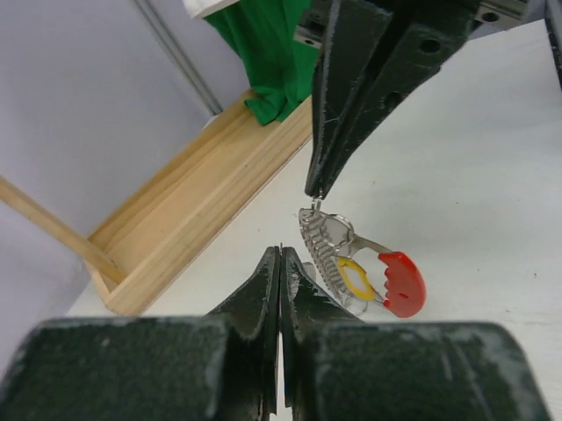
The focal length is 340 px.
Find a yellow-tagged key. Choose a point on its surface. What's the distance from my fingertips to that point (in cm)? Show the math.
Where the fingertips would meet: at (280, 254), depth ≈ 14.9 cm
Yellow-tagged key: at (367, 294), depth ≈ 25.8 cm
Ahead = object depth − fingertip depth = 25.8 − 14.9 = 10.9 cm
Right of the fingertips ≈ 6.3 cm
Down from the fingertips ≈ 4.4 cm
Total distance = √(ahead² + right² + down²) = √(10.9² + 6.3² + 4.4²) = 13.3 cm
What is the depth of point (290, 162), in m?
0.57
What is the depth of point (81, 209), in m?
0.63
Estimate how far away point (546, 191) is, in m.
0.32
